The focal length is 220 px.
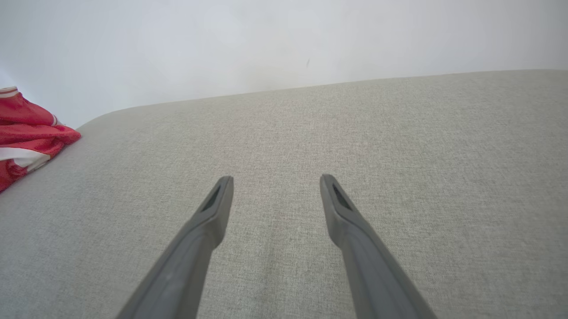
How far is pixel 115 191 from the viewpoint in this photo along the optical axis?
0.827 ft

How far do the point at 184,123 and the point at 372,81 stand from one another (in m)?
0.318

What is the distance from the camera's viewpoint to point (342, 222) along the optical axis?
8.2 cm

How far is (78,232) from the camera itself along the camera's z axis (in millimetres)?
223

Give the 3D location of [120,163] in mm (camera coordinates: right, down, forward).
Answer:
(-226, -17, 295)

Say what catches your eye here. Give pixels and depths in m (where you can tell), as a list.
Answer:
- grey counter (399, 132): 0.230 m
- garment (26, 132)

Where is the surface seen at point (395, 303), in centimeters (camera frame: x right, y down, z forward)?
(2.8, 3.3, 5.4)

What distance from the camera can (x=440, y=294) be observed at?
0.418 ft

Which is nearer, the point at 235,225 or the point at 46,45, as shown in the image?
the point at 235,225

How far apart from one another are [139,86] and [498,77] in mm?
863

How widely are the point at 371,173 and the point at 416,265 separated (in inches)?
3.28

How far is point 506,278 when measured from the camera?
125 millimetres

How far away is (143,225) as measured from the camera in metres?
0.208

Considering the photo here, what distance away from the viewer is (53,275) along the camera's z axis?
19.6 cm

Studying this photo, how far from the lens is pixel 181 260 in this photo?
0.066m

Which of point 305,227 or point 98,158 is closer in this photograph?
point 305,227

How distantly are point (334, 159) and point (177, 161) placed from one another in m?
0.189

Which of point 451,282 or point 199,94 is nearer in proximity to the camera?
point 451,282
